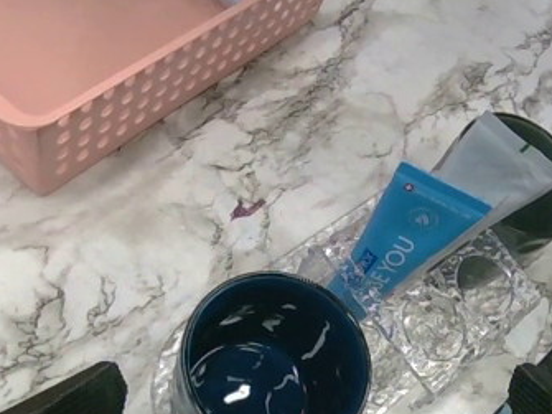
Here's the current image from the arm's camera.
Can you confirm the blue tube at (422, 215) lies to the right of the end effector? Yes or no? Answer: yes
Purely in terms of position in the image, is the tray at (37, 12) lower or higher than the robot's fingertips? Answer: In the image, the tray at (37, 12) appears higher than the robot's fingertips.
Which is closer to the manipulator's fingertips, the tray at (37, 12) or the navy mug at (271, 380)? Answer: The navy mug, it's closer.
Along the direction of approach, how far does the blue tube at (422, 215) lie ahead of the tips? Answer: 0.137m from the fingertips.
